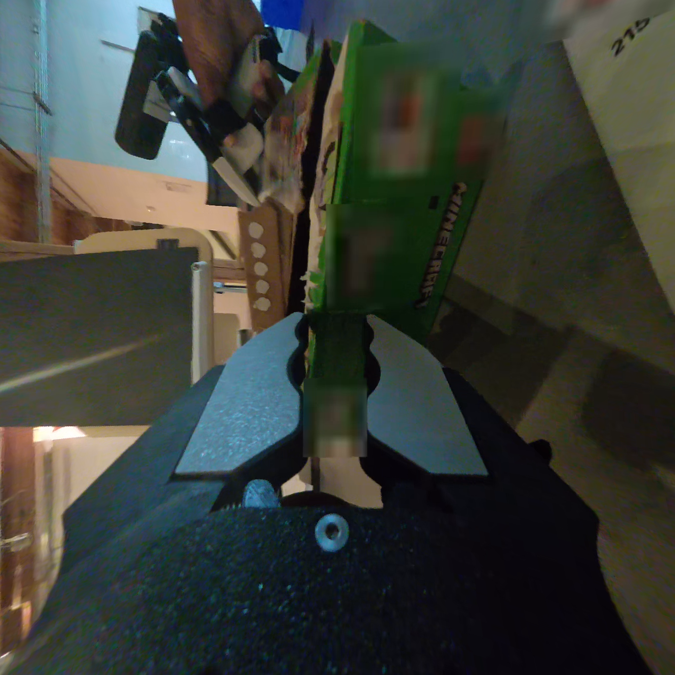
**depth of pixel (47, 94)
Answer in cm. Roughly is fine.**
345 cm

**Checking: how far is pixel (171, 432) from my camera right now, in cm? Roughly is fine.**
7 cm

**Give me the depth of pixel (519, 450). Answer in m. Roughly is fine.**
0.07 m

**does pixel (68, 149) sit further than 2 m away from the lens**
yes

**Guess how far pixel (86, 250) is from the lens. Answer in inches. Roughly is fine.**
19 in

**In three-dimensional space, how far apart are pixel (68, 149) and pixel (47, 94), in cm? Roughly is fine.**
60 cm

